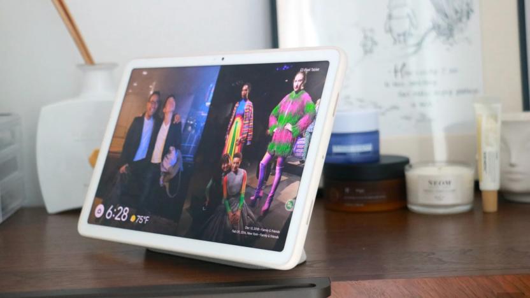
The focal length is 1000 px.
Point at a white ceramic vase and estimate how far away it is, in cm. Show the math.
Pixel: (73, 139)
Edges: (49, 212), (99, 65)
Span in the image = √((99 − 49)² + (212 − 65)²) = 155 px
True span ≈ 17.4 cm
Distance from the camera = focal length × true span ÷ span in the image = 1000 × 17.4 ÷ 155 = 112.3 cm
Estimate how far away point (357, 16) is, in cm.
113.6
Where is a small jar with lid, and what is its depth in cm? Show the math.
Pixel: (366, 185)
Edges: (324, 190), (404, 181)
Span in the image = √((404 − 324)² + (190 − 181)²) = 81 px
True span ≈ 8.5 cm
Distance from the camera = focal length × true span ÷ span in the image = 1000 × 8.5 ÷ 81 = 104.9 cm
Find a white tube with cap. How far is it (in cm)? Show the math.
Pixel: (488, 149)
Edges: (487, 97), (490, 211)
Span in the image = √((490 − 487)² + (211 − 97)²) = 114 px
True span ≈ 11.7 cm
Distance from the camera = focal length × true span ÷ span in the image = 1000 × 11.7 ÷ 114 = 102.6 cm
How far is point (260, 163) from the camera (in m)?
0.867
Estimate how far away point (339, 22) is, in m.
1.137
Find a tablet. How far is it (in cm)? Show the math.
Pixel: (217, 155)
Edges: (79, 229), (343, 74)
Span in the image = √((343 − 79)² + (229 − 74)²) = 306 px
True span ≈ 27.3 cm
Distance from the camera = focal length × true span ÷ span in the image = 1000 × 27.3 ÷ 306 = 89.2 cm
